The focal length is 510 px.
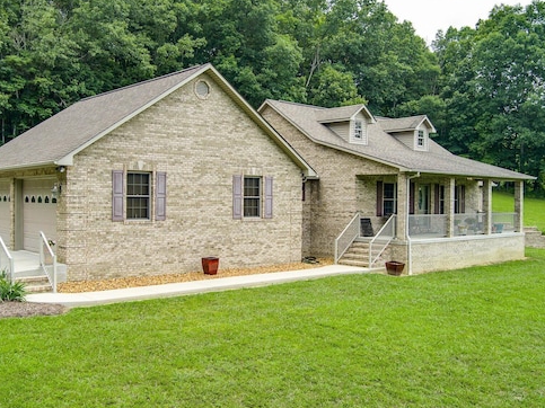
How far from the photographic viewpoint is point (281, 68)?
44540 mm

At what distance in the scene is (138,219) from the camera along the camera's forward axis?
13.5 metres

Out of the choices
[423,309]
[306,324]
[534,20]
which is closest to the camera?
[306,324]

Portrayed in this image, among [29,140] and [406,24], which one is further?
[406,24]

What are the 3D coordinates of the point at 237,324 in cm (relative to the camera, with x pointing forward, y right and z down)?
(924, -64, 219)

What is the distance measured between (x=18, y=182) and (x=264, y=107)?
34.6ft

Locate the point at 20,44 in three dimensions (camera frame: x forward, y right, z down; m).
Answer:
(40.80, -20.43, -12.96)

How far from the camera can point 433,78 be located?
56756mm

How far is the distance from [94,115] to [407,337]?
1149cm

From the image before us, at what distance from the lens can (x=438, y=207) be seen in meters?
22.9

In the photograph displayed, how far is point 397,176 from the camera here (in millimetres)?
17541

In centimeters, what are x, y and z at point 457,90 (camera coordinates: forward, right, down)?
(5258, 1890, -1159)

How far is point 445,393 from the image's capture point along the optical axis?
6.47 m

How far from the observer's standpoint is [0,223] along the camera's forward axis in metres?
17.7

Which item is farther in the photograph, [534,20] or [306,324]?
[534,20]

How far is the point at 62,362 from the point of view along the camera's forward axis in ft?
22.6

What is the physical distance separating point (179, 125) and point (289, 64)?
3203cm

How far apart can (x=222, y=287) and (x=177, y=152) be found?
163 inches

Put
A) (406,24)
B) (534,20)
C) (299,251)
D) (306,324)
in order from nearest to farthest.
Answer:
(306,324), (299,251), (534,20), (406,24)

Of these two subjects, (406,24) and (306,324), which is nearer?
(306,324)

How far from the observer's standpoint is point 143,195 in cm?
1361

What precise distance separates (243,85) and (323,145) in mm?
24856

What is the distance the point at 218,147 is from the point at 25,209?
6449 millimetres
